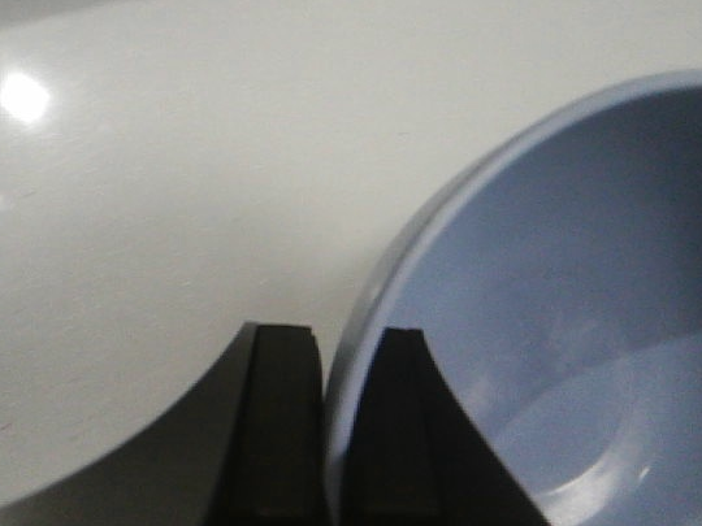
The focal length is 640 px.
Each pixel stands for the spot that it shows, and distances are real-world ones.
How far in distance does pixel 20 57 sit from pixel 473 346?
0.266 meters

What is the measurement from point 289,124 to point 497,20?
136 millimetres

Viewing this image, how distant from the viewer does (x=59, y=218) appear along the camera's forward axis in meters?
0.287

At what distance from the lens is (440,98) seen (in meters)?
0.339

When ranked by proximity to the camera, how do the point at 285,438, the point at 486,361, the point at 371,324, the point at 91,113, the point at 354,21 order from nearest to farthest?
the point at 285,438
the point at 371,324
the point at 486,361
the point at 91,113
the point at 354,21

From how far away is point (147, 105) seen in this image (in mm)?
307

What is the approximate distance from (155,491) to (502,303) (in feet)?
0.332

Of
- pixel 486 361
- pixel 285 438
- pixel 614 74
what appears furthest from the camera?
pixel 614 74

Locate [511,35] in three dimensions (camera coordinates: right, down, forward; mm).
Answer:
(90, -128, 355)

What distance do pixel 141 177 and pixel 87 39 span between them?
77 millimetres

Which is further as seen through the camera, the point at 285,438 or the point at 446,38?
the point at 446,38

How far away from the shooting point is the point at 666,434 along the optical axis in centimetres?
16.2

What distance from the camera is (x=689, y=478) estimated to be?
0.161 meters

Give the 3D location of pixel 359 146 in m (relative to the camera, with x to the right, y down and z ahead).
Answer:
(0.004, -0.060, 0.325)

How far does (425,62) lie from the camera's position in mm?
342

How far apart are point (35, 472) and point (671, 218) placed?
0.253m

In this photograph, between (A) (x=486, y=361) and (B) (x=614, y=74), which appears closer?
(A) (x=486, y=361)

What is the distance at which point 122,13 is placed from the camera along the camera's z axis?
0.314 m

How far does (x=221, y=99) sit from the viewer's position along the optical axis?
31.5 centimetres

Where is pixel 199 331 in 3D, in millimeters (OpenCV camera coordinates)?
(-69, 31, 290)

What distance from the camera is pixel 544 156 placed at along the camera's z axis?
0.425 ft

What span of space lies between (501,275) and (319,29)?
231 millimetres

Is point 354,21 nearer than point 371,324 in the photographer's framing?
No
